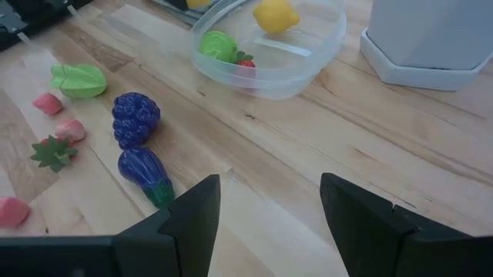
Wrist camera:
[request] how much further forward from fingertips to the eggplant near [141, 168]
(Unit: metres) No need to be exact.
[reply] about 0.11 metres
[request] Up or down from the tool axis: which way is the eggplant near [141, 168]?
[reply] down
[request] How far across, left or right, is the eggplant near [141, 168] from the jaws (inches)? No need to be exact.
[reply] left 4 inches
